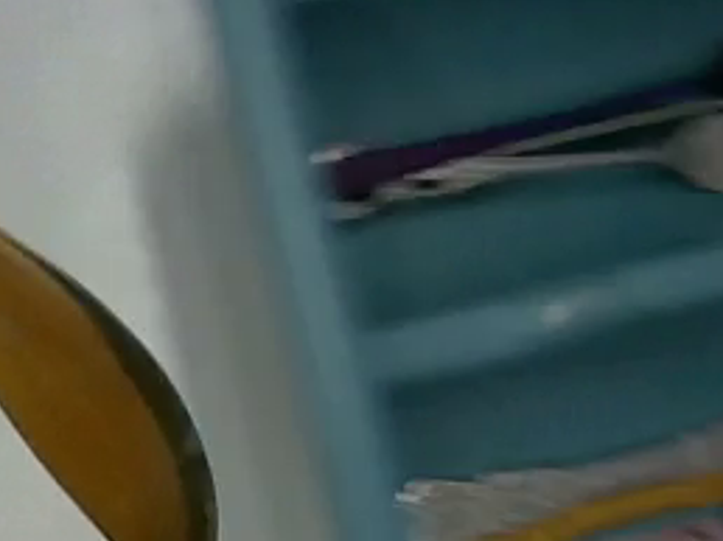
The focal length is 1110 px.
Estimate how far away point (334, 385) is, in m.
0.280
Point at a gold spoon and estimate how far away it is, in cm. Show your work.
Position in the image: (79, 385)
Edge pixels: (20, 430), (137, 343)
Size in pixels = sqrt((137 - 20)**2 + (430 - 343)**2) = 146 px
Real size ~ 1.7 cm
Depth = focal length * real size / size in pixels = 1110 * 1.7 / 146 = 12.9 cm
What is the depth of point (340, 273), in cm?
28.3
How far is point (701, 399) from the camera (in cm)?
37.5
